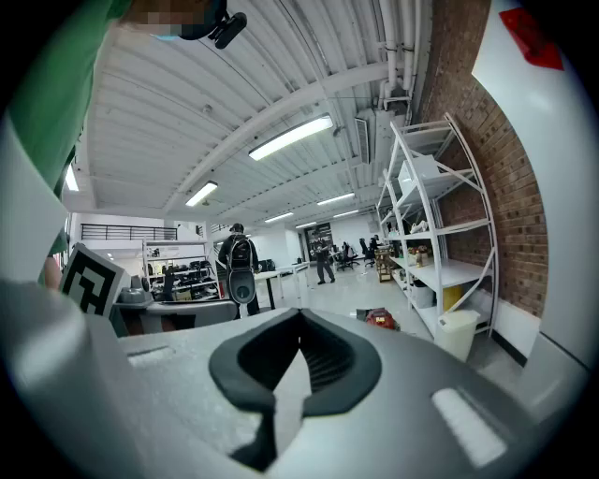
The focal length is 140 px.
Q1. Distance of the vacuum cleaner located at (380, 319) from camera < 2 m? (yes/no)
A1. Yes

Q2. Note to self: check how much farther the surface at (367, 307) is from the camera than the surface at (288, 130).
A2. Approx. 0.53 m

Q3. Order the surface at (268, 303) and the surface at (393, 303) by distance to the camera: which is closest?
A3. The surface at (393, 303)

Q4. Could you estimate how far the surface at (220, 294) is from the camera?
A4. Approx. 3.85 m

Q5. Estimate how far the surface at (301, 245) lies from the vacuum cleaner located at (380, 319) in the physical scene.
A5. Approx. 4.62 m

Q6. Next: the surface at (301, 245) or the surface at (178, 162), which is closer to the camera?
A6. The surface at (178, 162)

